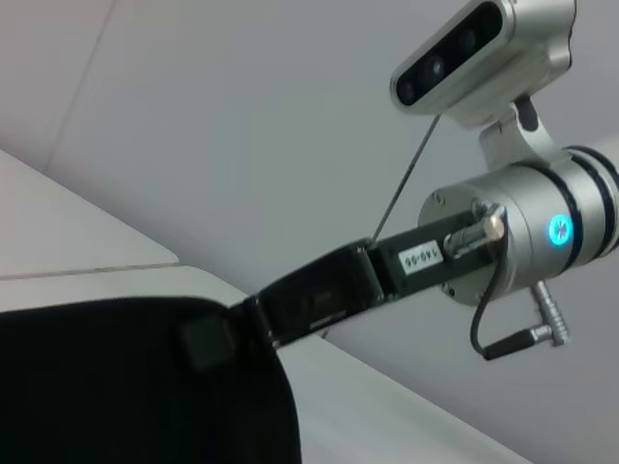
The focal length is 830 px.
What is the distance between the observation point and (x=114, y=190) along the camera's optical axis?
2.988 ft

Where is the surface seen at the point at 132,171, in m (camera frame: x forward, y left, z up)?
(0.904, 0.193, 0.066)

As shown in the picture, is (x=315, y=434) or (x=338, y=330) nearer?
(x=315, y=434)

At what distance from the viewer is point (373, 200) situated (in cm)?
83.8

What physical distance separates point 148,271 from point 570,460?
43.5cm

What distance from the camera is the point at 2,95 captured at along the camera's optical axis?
938mm

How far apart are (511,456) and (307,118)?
37.9 cm

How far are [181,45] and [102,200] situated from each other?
0.189 metres

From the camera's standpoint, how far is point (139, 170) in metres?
0.902

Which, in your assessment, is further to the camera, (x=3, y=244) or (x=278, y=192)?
(x=278, y=192)

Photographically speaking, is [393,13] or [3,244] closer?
[3,244]

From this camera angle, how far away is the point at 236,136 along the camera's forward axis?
87.1cm

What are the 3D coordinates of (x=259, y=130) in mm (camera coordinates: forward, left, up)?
(864, 52, 105)

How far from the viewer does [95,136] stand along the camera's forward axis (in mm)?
912

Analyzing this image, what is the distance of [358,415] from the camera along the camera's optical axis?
0.671 meters

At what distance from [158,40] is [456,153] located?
1.096 feet

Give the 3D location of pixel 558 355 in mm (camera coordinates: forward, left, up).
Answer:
(798, -233, -117)

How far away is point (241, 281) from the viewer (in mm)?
879

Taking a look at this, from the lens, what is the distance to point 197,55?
875 mm

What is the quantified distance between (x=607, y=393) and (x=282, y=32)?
1.534 feet

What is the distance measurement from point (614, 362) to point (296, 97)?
1.296 ft
